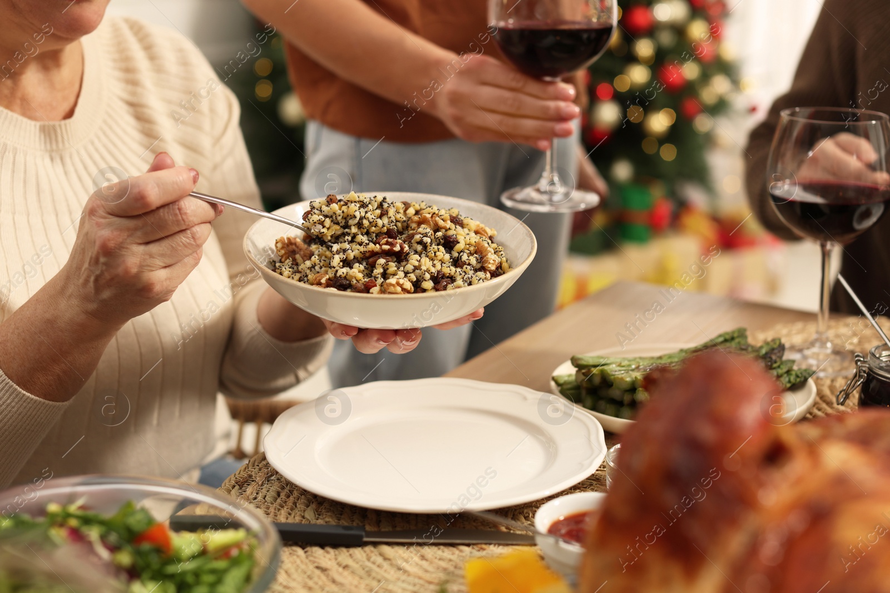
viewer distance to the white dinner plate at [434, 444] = 91.1 cm
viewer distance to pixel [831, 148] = 101.1 cm
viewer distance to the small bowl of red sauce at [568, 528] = 75.9 cm
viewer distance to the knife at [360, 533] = 79.9 cm
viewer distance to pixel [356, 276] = 91.7 cm
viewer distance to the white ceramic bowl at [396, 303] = 86.2 cm
